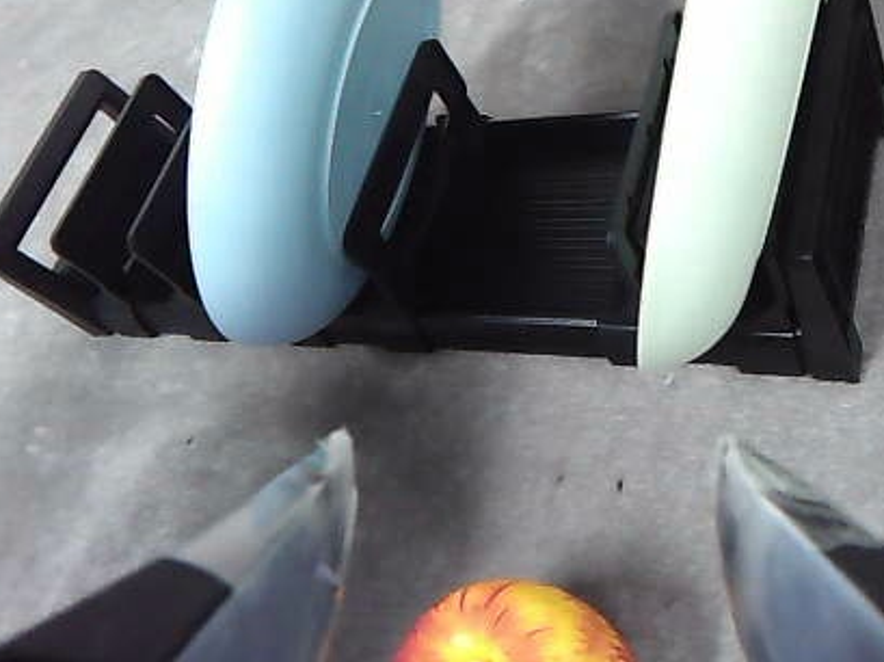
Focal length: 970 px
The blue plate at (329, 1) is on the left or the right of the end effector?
left
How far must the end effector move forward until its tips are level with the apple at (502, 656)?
around 10 cm
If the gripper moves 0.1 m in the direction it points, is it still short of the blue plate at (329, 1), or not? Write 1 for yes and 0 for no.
1
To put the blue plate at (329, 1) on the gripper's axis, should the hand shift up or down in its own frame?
up
